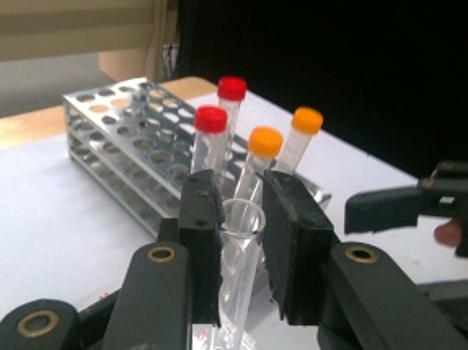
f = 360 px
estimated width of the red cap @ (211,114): 19 mm
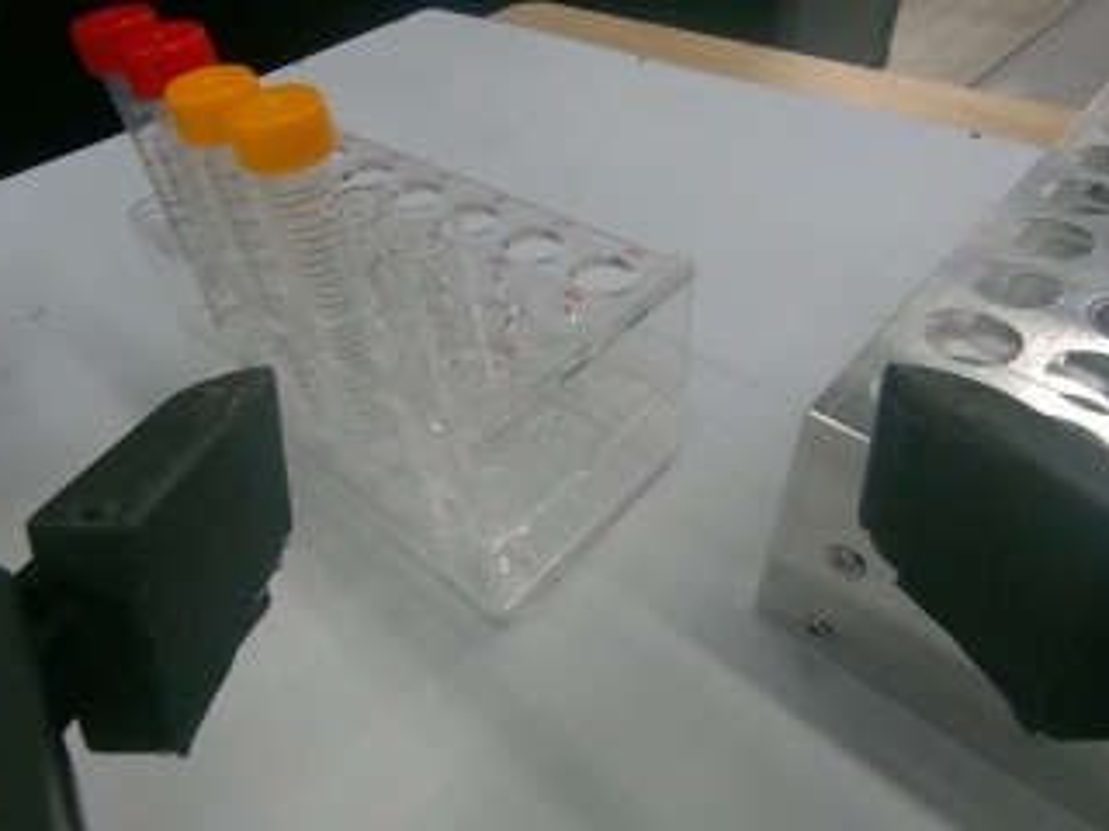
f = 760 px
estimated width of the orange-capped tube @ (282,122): 19 mm
